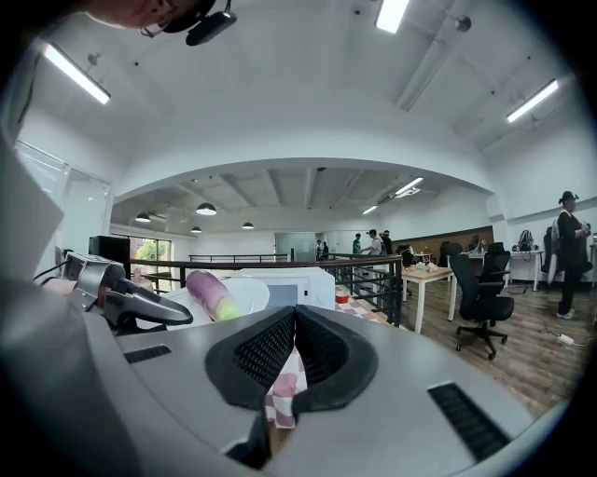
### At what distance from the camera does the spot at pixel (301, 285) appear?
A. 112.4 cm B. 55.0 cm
B

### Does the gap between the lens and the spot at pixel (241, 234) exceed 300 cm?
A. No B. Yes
B

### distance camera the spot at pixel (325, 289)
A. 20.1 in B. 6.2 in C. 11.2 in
A

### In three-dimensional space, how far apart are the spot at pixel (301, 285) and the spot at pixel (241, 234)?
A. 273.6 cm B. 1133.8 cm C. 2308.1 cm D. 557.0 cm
D

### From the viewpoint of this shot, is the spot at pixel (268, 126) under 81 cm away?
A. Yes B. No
B

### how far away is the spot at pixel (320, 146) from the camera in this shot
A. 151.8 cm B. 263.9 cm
A

